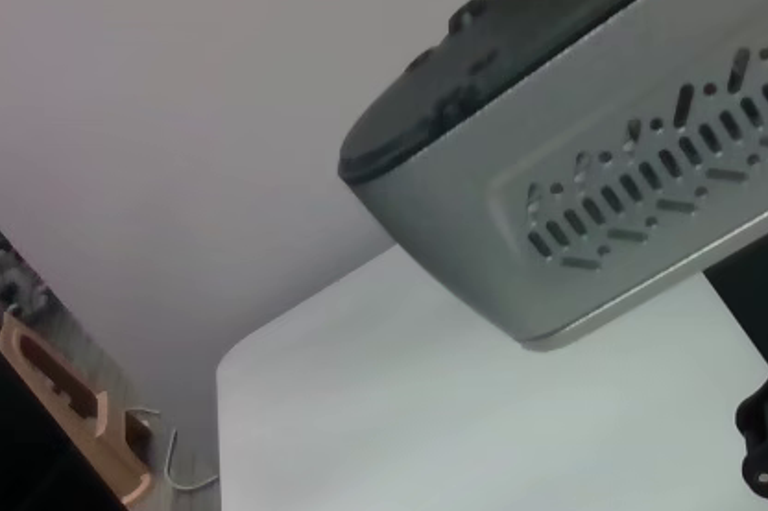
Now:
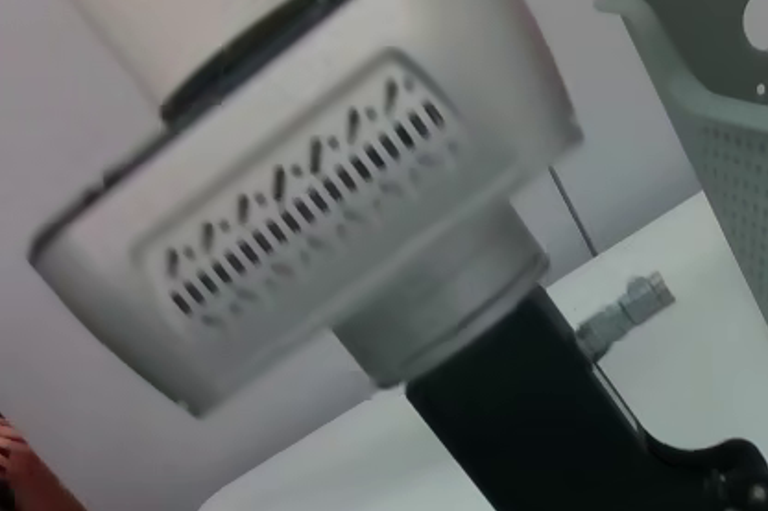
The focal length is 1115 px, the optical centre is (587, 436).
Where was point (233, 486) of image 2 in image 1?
[257, 339]
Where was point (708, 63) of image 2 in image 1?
out of view
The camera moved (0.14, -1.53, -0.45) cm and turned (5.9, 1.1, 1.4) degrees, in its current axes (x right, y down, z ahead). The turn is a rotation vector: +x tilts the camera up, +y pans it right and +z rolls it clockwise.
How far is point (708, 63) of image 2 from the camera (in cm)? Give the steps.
In image 1: out of view, so can't triangulate
Depth ≈ 49.9 cm
